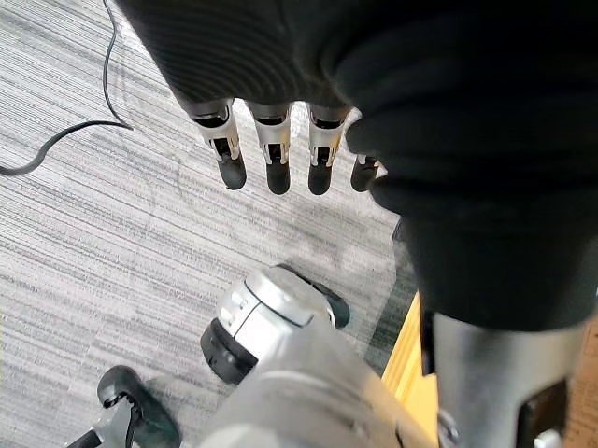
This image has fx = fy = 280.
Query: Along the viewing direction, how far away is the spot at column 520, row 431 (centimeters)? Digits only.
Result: 6.0
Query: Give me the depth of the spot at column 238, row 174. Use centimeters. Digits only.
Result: 17.0
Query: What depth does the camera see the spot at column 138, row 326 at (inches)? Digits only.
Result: 20.9
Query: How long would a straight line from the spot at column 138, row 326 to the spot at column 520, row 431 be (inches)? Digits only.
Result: 24.0
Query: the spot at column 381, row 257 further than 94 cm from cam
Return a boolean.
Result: false
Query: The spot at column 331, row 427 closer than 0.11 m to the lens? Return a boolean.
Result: true
